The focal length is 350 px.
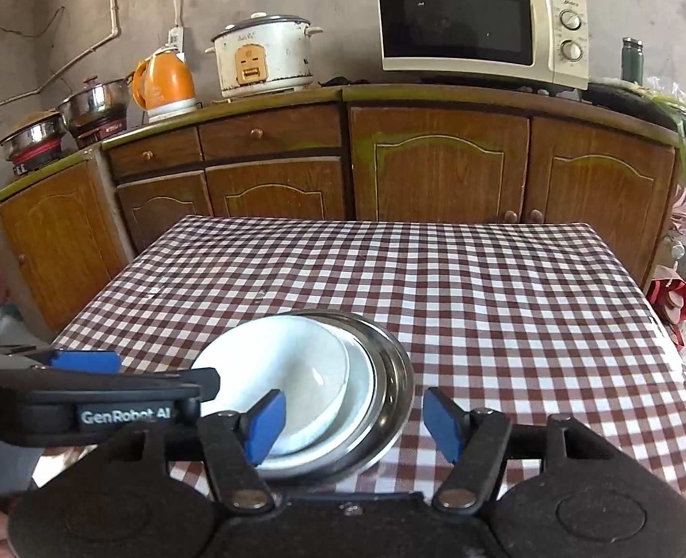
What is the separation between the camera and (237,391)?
28.7 centimetres

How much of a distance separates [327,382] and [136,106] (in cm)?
136.1

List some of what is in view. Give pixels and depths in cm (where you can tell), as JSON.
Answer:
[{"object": "white bowl", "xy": [280, 382]}, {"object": "white plate", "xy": [363, 382], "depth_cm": 26.7}, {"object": "steel dish", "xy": [394, 396], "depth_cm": 28.5}]

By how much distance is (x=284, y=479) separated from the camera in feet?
0.715

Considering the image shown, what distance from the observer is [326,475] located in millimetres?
225

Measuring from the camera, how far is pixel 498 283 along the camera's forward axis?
18.34 inches

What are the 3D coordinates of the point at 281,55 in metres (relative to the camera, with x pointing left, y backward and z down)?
(0.162, -0.787, -0.589)

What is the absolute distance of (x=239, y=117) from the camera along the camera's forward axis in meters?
0.762

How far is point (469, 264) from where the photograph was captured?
1.665 feet

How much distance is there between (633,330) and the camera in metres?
0.343

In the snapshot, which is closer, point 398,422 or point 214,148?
point 398,422

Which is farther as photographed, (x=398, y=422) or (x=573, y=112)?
(x=573, y=112)

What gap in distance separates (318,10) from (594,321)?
4.004 ft

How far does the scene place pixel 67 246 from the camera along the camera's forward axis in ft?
3.014

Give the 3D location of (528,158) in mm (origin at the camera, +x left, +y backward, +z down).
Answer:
(-378, -632, -257)

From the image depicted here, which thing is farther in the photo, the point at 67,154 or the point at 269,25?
the point at 67,154

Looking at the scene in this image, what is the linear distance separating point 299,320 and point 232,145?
661mm

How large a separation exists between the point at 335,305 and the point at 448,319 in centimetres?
14.4
